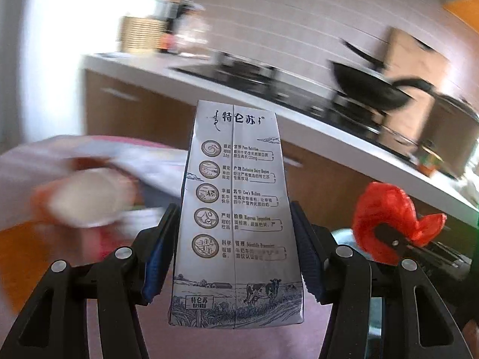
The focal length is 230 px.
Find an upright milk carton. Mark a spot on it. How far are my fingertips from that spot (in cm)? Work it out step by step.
Where the fingertips would meet: at (235, 211), depth ≈ 13.1 cm
Upright milk carton: at (235, 214), depth ≈ 10.6 cm
Ahead = object depth - fingertip depth = 10.6 - 13.1 = -2.5 cm
Right of the fingertips ≈ 0.0 cm
Down from the fingertips ≈ -0.5 cm
Total distance = sqrt(ahead^2 + right^2 + down^2) = sqrt((-2.5)^2 + 0.0^2 + (-0.5)^2) = 2.5 cm
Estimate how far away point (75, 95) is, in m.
0.67
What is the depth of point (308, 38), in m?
0.91
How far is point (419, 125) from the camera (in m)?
0.79
